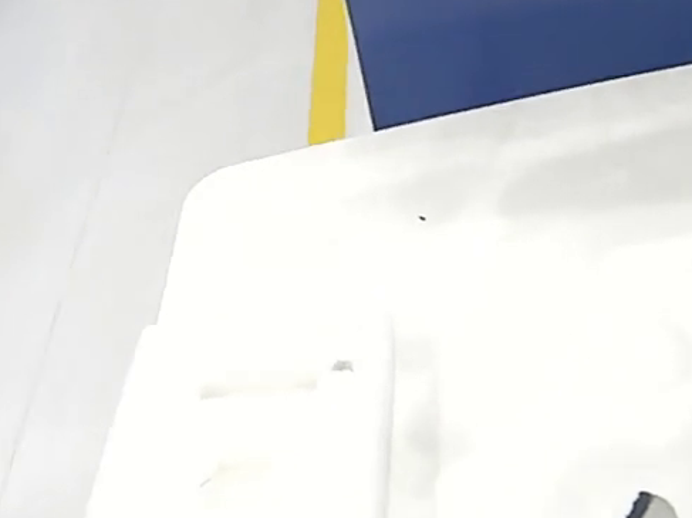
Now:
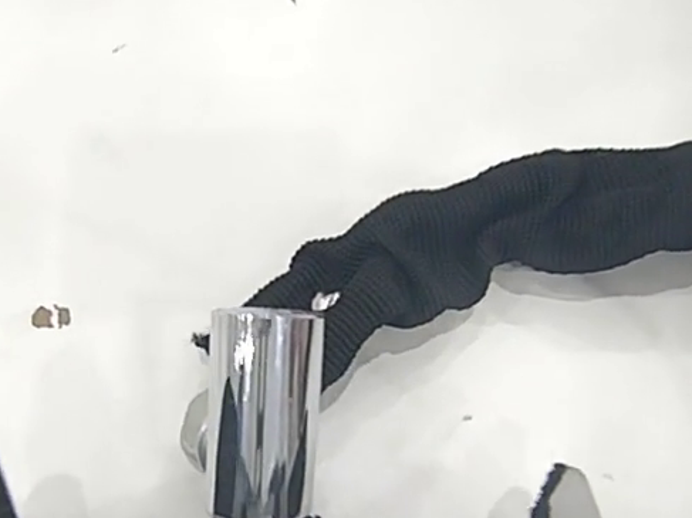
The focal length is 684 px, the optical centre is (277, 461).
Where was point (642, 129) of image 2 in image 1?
out of view
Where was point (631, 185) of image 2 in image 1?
out of view
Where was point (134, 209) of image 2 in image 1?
out of view
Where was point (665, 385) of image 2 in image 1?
out of view
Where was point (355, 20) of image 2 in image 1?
out of view
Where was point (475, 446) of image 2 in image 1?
out of view
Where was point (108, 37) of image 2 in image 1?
out of view
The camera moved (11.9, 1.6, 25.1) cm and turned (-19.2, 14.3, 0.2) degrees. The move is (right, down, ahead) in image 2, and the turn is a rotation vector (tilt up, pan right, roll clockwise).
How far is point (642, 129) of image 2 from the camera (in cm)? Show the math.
Same point in image 1: out of view, so can't triangulate
Depth by eye ≈ 15.9 cm
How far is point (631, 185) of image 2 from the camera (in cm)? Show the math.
Same point in image 1: out of view, so can't triangulate
Depth by eye ≈ 13.6 cm
